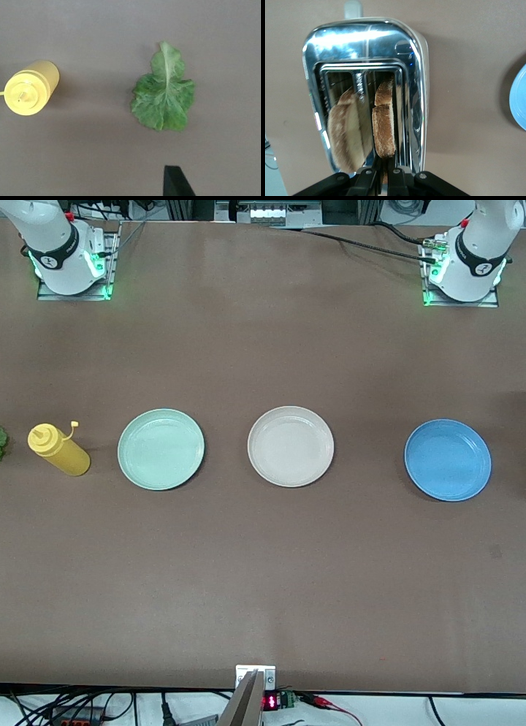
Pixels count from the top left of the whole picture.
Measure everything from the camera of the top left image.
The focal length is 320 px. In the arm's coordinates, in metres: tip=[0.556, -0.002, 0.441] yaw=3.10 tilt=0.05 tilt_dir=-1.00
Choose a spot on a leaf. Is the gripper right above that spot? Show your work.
Leaf: pixel (163, 93)
Spot straight below the gripper: (93, 71)
Error right in the picture ≈ 0.131 m
Error up in the picture ≈ -0.041 m
Picture right, in the arm's axes = (cos(yaw), sin(yaw)) = (cos(3.10), sin(3.10)) = (-0.999, 0.042)
Picture up, in the arm's axes = (-sin(yaw), cos(yaw)) = (-0.042, -0.999)
Move = error right × picture right + error up × picture up = 0.131 × (-0.999, 0.042) + (-0.041) × (-0.042, -0.999) = (-0.129, 0.046) m
Goal = tip + move = (0.556, -0.002) + (-0.129, 0.046) = (0.427, 0.044) m
Distance to move = √((-0.129)² + 0.046²) = 0.137 m
Lined up (within 0.02 m)? 0.137 ≥ 0.02, so no
